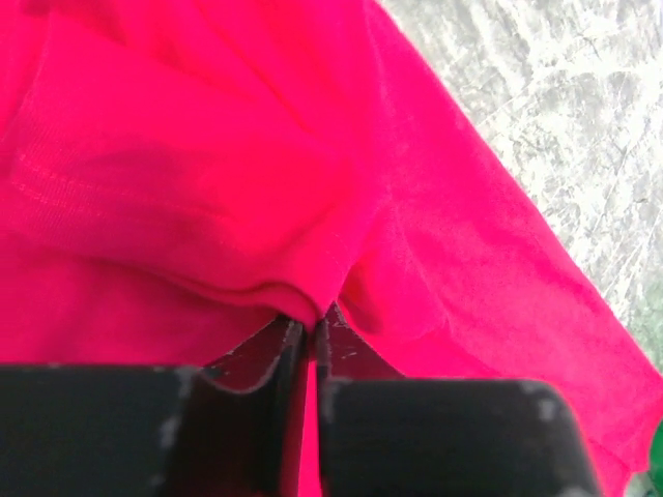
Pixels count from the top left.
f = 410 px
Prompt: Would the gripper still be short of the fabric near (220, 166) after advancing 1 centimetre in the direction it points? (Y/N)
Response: Y.

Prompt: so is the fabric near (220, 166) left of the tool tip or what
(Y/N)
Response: Y.

